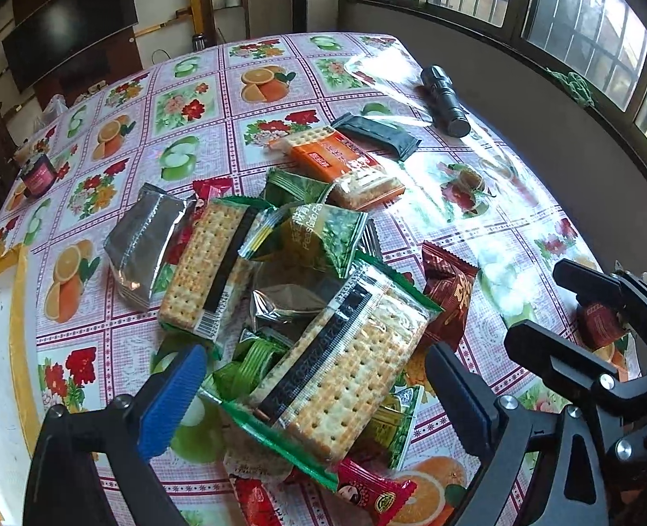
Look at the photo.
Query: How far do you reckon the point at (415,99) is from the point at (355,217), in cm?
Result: The actual distance between the point at (415,99) and the point at (355,217) is close to 29.7 cm.
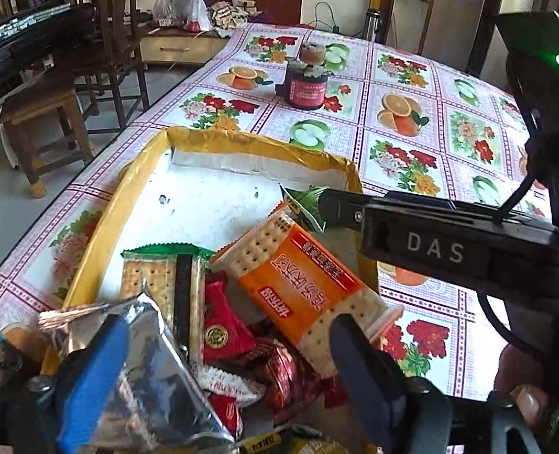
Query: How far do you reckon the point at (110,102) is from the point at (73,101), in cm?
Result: The actual distance between the point at (110,102) and the point at (73,101) is close to 64.9 cm.
